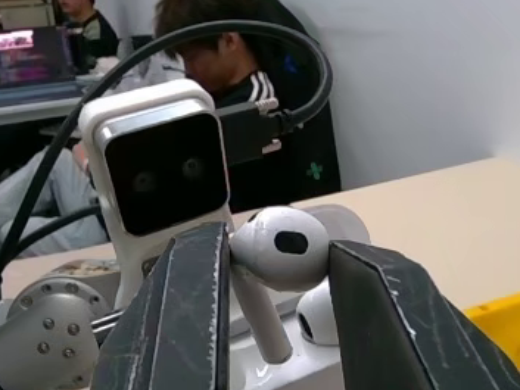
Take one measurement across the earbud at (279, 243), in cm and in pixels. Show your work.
Physical span ≈ 1.6 cm
Edges: (279, 206), (279, 290)
Apparent span = 290 − 206 = 84 px
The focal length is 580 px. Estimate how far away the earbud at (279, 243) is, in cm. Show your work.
Distance from the camera = focal length × physical span ÷ apparent span = 580 × 1.6 ÷ 84 = 11.0 cm
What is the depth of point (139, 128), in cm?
19.2
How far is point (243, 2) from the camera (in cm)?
108.9
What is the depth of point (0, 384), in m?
0.273
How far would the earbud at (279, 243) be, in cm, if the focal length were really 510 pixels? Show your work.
Distance from the camera = focal length × physical span ÷ apparent span = 510 × 1.6 ÷ 84 = 9.7 cm
